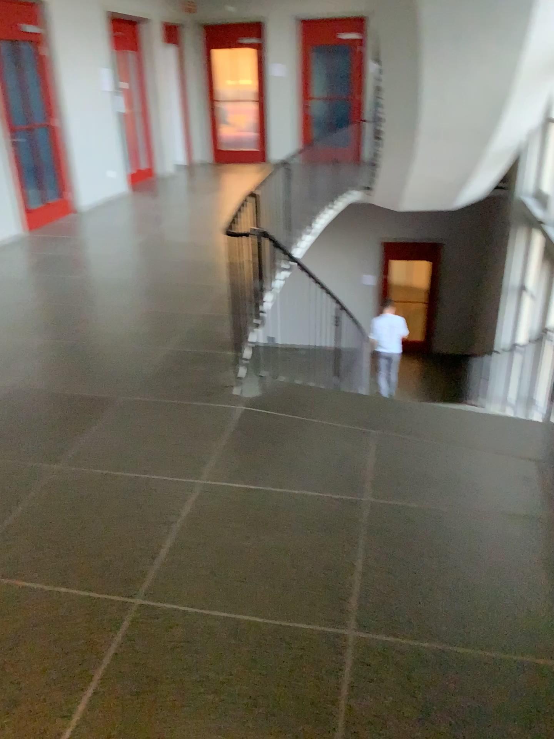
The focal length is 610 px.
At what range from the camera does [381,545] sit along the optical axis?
2281 mm

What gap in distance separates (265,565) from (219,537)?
0.24 metres

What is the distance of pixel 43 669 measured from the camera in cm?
183

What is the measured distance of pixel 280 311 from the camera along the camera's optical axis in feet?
15.2

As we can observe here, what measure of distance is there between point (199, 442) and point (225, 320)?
5.09 ft

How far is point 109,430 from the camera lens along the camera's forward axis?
3084 mm

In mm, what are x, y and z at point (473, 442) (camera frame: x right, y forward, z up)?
(939, 2922, -382)

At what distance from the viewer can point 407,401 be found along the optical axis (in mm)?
3365

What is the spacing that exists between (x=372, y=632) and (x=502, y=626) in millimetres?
411

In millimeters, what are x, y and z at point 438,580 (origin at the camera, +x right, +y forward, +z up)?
(561, 2115, -753)

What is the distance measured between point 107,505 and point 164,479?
276 millimetres

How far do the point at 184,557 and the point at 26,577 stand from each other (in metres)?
0.56

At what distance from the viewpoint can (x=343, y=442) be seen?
2.96 metres

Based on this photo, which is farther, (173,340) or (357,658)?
(173,340)

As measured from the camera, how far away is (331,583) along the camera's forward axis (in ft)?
6.95

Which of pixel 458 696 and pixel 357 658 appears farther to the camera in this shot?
pixel 357 658

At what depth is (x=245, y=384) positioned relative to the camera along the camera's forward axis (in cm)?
354

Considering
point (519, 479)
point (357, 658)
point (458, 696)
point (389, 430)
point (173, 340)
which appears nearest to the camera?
point (458, 696)

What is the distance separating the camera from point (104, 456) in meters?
2.87

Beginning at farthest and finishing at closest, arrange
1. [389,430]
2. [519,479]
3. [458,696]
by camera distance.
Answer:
[389,430]
[519,479]
[458,696]

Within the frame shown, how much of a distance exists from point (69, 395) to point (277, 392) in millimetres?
1160

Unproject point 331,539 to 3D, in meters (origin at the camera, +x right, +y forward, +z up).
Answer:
(0.21, 2.32, -0.67)

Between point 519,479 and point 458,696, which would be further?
point 519,479
